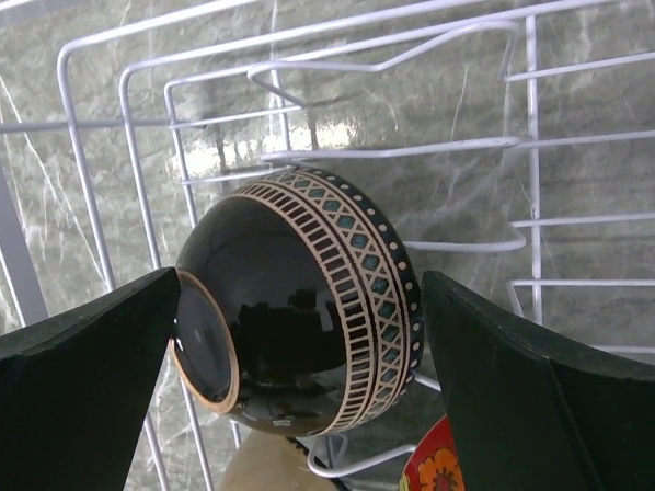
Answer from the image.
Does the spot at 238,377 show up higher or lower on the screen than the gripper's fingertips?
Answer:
lower
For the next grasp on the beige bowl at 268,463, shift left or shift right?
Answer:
left
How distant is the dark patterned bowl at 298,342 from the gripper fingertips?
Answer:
0.023 m
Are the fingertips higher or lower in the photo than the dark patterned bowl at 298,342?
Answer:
higher
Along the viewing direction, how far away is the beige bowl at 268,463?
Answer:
0.187 m
